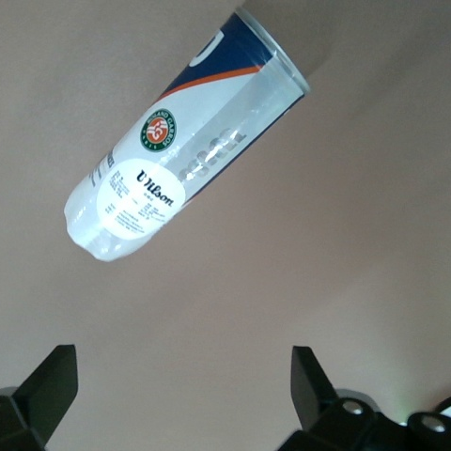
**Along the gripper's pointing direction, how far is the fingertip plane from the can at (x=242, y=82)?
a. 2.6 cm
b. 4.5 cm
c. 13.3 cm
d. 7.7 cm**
d. 7.7 cm

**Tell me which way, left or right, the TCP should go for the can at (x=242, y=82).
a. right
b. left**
a. right

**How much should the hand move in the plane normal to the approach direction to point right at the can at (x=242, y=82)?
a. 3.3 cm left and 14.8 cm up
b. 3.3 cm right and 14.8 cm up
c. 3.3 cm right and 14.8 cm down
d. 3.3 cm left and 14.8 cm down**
b. 3.3 cm right and 14.8 cm up

